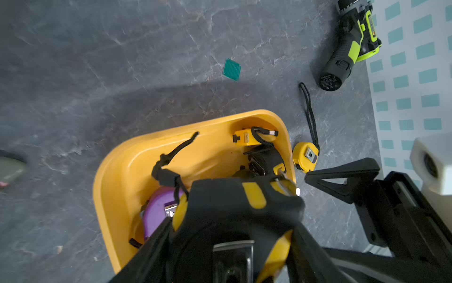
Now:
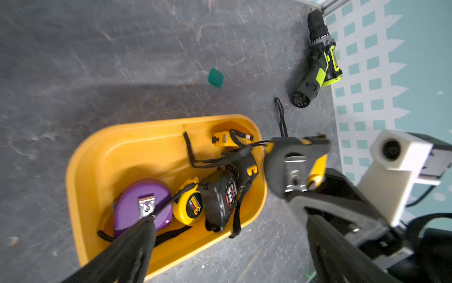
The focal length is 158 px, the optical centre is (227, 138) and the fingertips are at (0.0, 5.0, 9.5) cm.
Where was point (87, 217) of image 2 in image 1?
[117, 227]
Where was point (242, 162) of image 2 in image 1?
[267, 161]
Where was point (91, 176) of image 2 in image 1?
[118, 185]
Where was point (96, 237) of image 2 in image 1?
[128, 246]
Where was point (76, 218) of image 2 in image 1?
[106, 230]
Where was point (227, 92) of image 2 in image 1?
[245, 84]
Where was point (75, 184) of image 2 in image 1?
[101, 199]
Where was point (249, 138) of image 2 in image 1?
[274, 134]
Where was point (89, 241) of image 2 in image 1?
[121, 250]
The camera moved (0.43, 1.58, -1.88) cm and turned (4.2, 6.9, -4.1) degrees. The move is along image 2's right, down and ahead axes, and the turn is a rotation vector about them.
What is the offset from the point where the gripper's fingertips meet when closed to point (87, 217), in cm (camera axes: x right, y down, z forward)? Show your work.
In image 1: (117, 227)
Lens distortion: small
With the camera's turn undone = (117, 227) rotated by (-4.2, -6.9, 4.1) degrees = (72, 243)
Shift in y = 243 − 217 = 26 px
Pixels from centre = 243 − 138 = 105 px
Depth = (focal length × move down − pixels from centre × move ahead) / shift = (158 × 1.58 − 105 × (-1.88)) / 26 = (249.64 − (-197.4)) / 26 = 447.04 / 26 = 17.2 cm
Right of the camera ≈ -15.2 cm
Down from the camera ≈ 8.1 cm
Offset = (right, down, depth) − fingertips = (-15.2, 8.1, 17.2) − (0.0, 5.0, 9.5) = (-15.2, 3.1, 7.7) cm
Between the fingers? no
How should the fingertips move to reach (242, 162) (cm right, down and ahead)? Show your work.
In image 1: (267, 161)
Lens distortion: small, but non-square pixels can throw off triangulation
Depth ≈ 26.4 cm
Right of the camera ≈ 2.5 cm
Down from the camera ≈ 3.8 cm
Offset = (right, down, depth) − fingertips = (2.5, 3.8, 26.4) − (0.0, 5.0, 9.5) = (2.5, -1.2, 16.9) cm
Between the fingers? no
